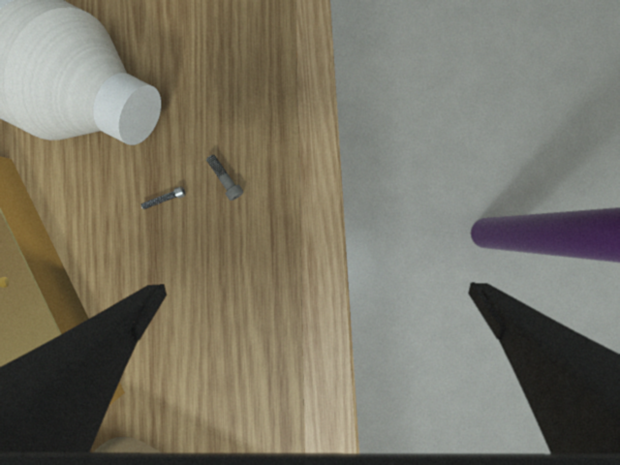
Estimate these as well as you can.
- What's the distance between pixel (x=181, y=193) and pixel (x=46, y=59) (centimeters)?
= 8.0
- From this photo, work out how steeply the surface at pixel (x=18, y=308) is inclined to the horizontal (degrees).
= 0
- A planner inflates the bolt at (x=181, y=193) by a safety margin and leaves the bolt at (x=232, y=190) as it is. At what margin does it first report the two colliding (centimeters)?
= 1.9
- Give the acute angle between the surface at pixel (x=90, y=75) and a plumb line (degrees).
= 50
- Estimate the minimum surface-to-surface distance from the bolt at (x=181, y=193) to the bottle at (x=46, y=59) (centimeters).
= 2.9
